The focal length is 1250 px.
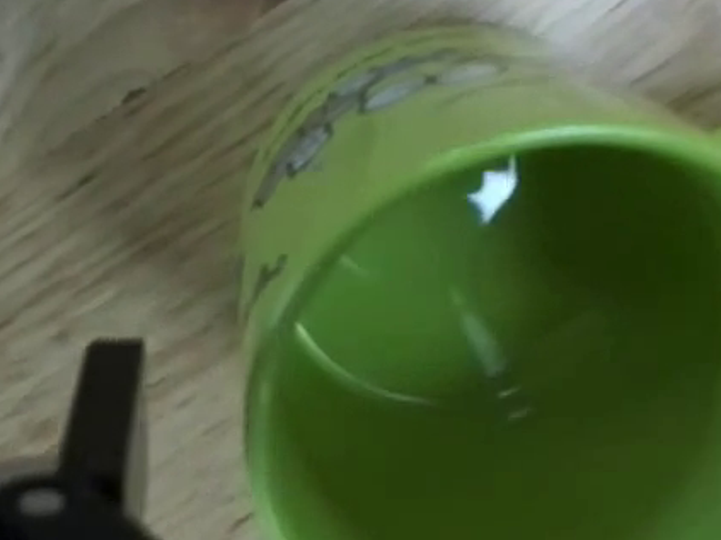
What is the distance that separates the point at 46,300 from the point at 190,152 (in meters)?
0.04

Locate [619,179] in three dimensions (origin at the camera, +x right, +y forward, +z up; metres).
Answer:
(0.048, 0.242, 0.017)

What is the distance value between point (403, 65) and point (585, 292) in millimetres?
68

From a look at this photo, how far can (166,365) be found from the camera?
0.870 feet

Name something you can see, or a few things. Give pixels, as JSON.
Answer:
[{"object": "hollow cup", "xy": [512, 445]}]

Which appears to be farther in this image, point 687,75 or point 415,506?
point 687,75

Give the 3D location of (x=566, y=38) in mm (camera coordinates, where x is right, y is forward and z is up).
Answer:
(40, 252, 46)

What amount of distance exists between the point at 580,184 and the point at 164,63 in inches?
3.34

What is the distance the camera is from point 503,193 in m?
0.25

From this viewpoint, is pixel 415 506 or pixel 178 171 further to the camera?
pixel 178 171

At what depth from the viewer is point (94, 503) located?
117mm

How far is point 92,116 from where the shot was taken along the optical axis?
0.25 m

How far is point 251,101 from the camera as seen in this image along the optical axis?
0.25 metres

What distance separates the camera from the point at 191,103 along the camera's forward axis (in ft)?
0.81

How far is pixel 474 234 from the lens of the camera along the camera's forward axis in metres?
0.26

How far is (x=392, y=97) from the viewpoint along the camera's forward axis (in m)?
0.20

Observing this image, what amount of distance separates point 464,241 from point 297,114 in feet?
0.16
